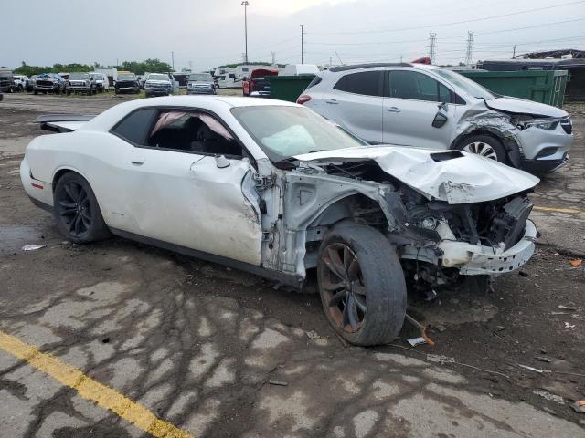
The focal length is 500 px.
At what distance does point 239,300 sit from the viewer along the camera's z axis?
3.92 metres

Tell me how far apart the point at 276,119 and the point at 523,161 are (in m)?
4.62

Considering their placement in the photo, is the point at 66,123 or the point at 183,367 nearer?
the point at 183,367

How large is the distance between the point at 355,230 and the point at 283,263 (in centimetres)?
60

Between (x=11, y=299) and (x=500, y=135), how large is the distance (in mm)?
6520

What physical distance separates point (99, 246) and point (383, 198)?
3.29m

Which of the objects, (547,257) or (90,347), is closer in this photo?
(90,347)

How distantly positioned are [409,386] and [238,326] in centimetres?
127

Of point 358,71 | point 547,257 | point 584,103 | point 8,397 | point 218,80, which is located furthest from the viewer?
point 218,80

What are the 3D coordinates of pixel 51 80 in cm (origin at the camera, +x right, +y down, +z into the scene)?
(-1940, -1115, 4056)

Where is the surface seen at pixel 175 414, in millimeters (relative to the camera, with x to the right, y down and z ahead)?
(-606, 1011, 2598)

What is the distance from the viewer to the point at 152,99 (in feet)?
15.5

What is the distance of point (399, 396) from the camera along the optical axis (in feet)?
8.97

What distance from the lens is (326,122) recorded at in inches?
186

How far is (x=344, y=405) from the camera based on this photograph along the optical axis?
2.67 m

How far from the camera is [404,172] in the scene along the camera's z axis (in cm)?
318

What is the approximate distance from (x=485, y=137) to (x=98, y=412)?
6.59 metres

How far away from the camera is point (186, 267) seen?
4.57 m

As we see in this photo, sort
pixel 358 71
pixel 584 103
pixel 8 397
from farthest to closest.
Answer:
pixel 584 103 → pixel 358 71 → pixel 8 397

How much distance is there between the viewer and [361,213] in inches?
138

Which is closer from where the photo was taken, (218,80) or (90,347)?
(90,347)

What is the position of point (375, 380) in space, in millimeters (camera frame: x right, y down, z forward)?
(474, 929, 2883)

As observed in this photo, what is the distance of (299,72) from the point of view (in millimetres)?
18547
